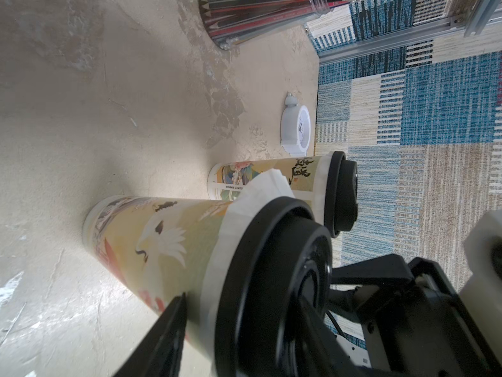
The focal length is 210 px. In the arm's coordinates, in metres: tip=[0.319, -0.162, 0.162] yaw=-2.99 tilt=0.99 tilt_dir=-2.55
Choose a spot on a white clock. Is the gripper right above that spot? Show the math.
White clock: at (295, 128)
Spot straight below the gripper: (90, 235)
Gap right in the picture ~ 0.395 m
Gap up in the picture ~ 0.131 m
Picture right, in the arm's axes = (cos(yaw), sin(yaw)) = (cos(-2.99), sin(-2.99)) = (-0.989, -0.151)
Picture up, in the arm's axes = (-sin(yaw), cos(yaw)) = (0.151, -0.989)
Move = gap right * picture right + gap up * picture up = 0.395 * (-0.989, -0.151) + 0.131 * (0.151, -0.989) = (-0.371, -0.189) m
Target = tip + move = (0.319, -0.162) + (-0.371, -0.189) = (-0.052, -0.351) m
Distance to move = sqrt((-0.371)**2 + (-0.189)**2) = 0.416 m
Lined up (within 0.02 m)? 0.416 >= 0.02, so no
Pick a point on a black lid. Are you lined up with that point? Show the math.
Black lid: at (275, 282)
Spot straight below the gripper: (90, 235)
Gap right in the picture ~ -0.004 m
Gap up in the picture ~ 0.020 m, ignoring height (the point only appears below the landing spot because of the viewpoint)
Picture right, in the arm's axes = (cos(yaw), sin(yaw)) = (cos(-2.99), sin(-2.99)) = (-0.989, -0.151)
Picture up, in the arm's axes = (-sin(yaw), cos(yaw)) = (0.151, -0.989)
Move = gap right * picture right + gap up * picture up = -0.004 * (-0.989, -0.151) + 0.020 * (0.151, -0.989) = (0.007, -0.019) m
Target = tip + move = (0.319, -0.162) + (0.007, -0.019) = (0.326, -0.181) m
Distance to move = sqrt(0.007**2 + (-0.019)**2) = 0.02025 m
Lined up (within 0.02 m)? 0.02025 >= 0.02, so no
